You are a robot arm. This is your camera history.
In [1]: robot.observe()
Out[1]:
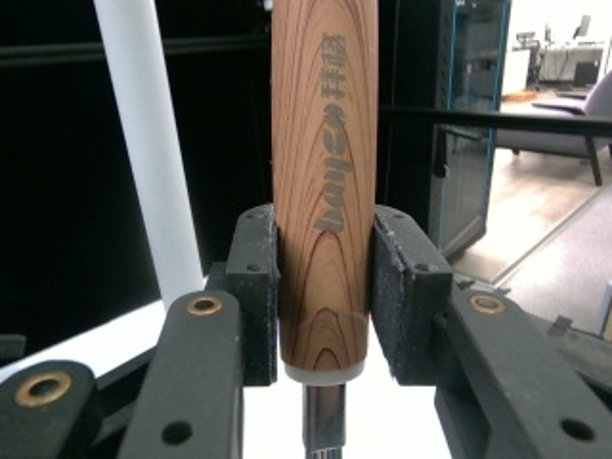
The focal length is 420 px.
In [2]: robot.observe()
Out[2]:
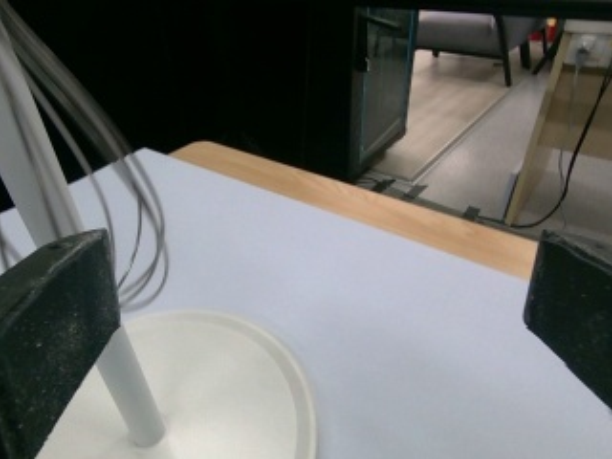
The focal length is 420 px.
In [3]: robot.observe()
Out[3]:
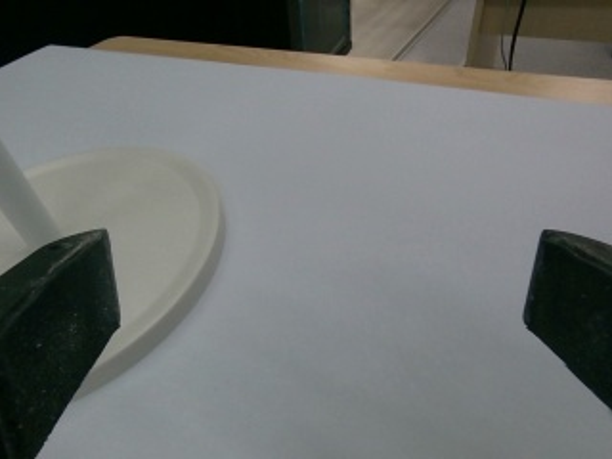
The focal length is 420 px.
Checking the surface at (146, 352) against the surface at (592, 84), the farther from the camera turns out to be the surface at (592, 84).
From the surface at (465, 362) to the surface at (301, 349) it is 7 centimetres.
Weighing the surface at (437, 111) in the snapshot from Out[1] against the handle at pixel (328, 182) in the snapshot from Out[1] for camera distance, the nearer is the handle at pixel (328, 182) in the snapshot from Out[1].
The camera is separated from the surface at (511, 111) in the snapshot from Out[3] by 32 centimetres.
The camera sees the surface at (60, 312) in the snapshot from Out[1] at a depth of 117 centimetres.
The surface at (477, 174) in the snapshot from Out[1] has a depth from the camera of 206 centimetres.
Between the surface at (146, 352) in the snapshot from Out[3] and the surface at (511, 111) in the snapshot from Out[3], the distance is 30 centimetres.
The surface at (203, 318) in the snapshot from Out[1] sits 7 centimetres from the camera.
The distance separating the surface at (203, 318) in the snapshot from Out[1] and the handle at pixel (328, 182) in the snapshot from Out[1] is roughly 4 centimetres.
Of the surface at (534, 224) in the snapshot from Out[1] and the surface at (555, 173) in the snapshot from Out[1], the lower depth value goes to the surface at (534, 224) in the snapshot from Out[1].
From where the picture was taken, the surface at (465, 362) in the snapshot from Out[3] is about 18 centimetres away.
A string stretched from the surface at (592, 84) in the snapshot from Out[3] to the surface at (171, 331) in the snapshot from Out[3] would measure 41 centimetres.
